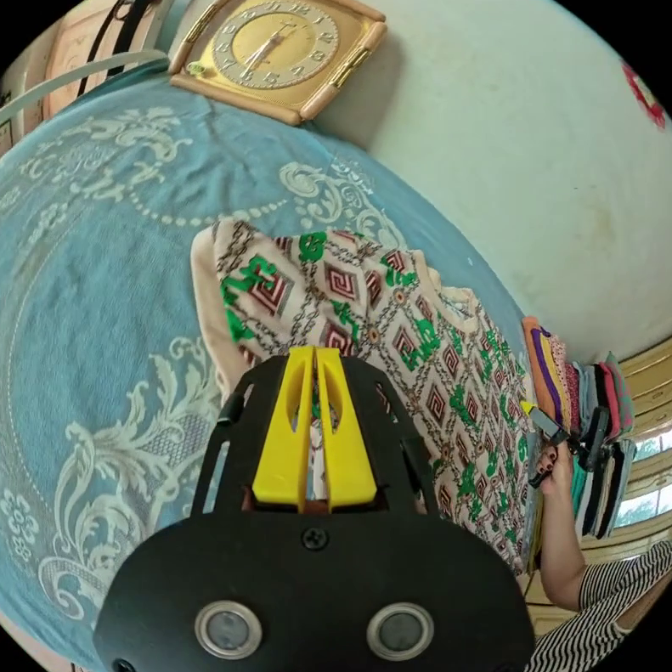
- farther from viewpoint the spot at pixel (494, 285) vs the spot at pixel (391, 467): the spot at pixel (494, 285)
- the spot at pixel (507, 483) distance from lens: 39.6 centimetres
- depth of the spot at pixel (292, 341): 24.0 centimetres
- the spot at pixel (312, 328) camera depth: 25.8 centimetres
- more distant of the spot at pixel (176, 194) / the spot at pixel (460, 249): the spot at pixel (460, 249)
